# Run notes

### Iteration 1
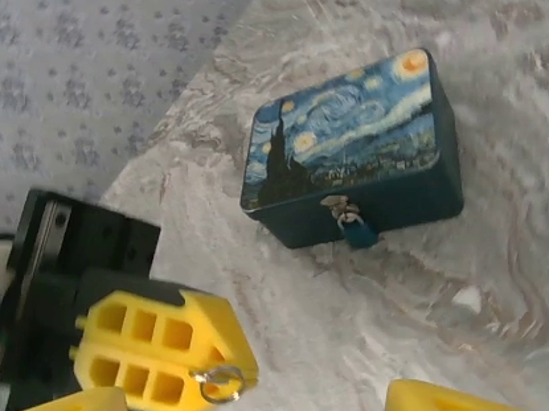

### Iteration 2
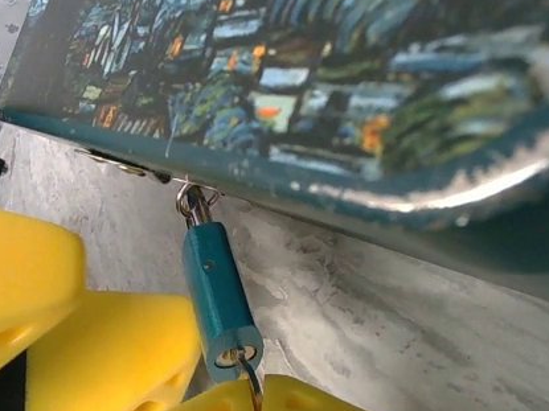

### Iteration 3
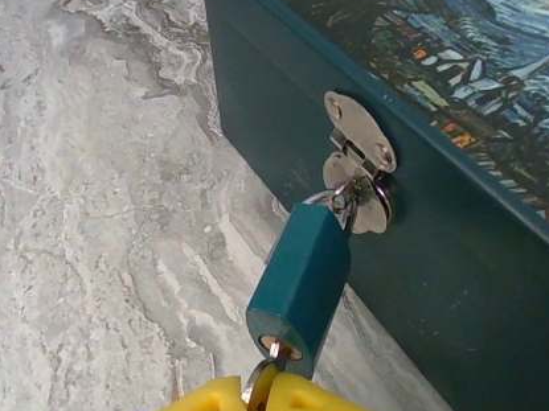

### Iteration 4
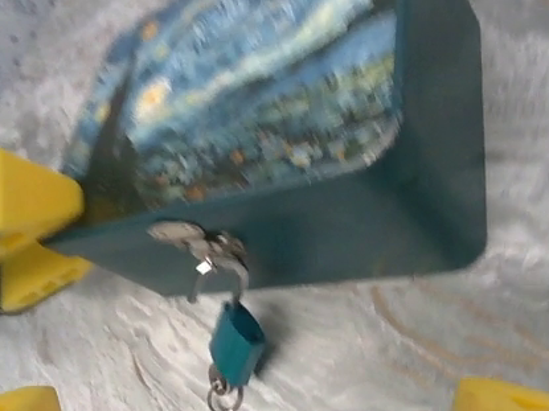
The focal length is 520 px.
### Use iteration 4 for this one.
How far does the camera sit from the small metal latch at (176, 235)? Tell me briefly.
Depth: 17.6 cm.

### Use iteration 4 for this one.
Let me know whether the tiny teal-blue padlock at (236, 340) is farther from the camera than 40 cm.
Nope.

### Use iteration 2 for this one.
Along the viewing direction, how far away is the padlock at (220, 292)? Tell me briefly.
It's about 9.5 cm away.

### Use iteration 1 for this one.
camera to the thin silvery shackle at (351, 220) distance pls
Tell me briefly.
Estimated at 43.3 cm.

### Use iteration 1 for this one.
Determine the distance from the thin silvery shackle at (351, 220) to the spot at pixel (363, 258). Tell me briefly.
It's about 4.0 cm.

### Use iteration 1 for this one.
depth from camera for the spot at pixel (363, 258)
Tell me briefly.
Close to 45.0 cm.

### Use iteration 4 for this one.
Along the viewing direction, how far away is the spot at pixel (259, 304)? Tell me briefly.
Somewhere near 22.7 cm.

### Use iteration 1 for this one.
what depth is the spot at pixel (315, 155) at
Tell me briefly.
43.8 cm.

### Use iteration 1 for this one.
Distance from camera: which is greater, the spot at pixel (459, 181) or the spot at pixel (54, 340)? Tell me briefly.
I'd go with the spot at pixel (459, 181).

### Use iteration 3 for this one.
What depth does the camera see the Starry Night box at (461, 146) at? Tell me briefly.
Its depth is about 8.9 cm.

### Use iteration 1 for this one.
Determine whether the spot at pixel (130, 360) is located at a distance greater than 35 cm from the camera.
Nope.

